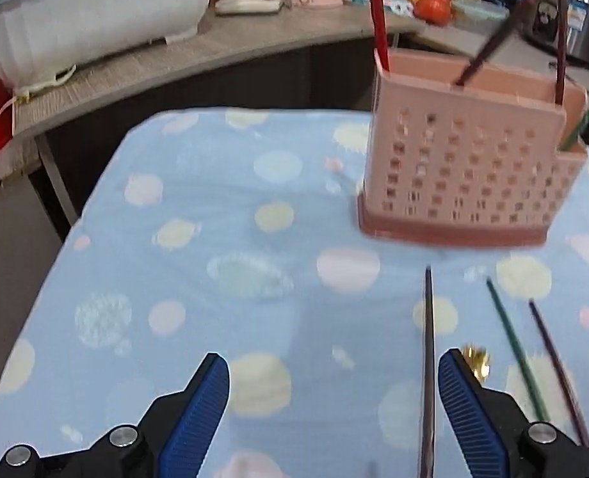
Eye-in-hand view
does the purple chopstick at pixel (556, 362) sit further than 15 centimetres away from the lens yes
If you stretched a string from the point at (185, 274) straight to the purple chopstick at pixel (556, 362), how long would it be? Use a full sentence. Taking depth into account, the point at (185, 274) and the purple chopstick at pixel (556, 362) are 30 centimetres apart.
Compute the depth of the green chopstick at pixel (514, 346) in camera coordinates. Use a full sentence. In this image, the depth of the green chopstick at pixel (514, 346) is roughly 25 centimetres.
If I'm looking through this camera, how far away is the point at (244, 230)? Use a full sentence. The estimated depth of the point at (244, 230) from the camera is 34 centimetres.
Which of the two, the point at (194, 7) or the point at (70, 238), is further from the camera? Use a full sentence. For the point at (194, 7) versus the point at (70, 238), the deeper object is the point at (194, 7).
What distance separates the point at (162, 45) from the camera? Use a full sentence. The point at (162, 45) is at a depth of 60 centimetres.
What distance separates the point at (499, 88) from the camera? Use a full sentence. The estimated depth of the point at (499, 88) from the camera is 28 centimetres.
Order the point at (185, 274) and the point at (45, 203) by distance to the camera: which is closest? Use a full sentence. Comparing how far the point at (185, 274) and the point at (45, 203) are from the camera, the nearer is the point at (185, 274).
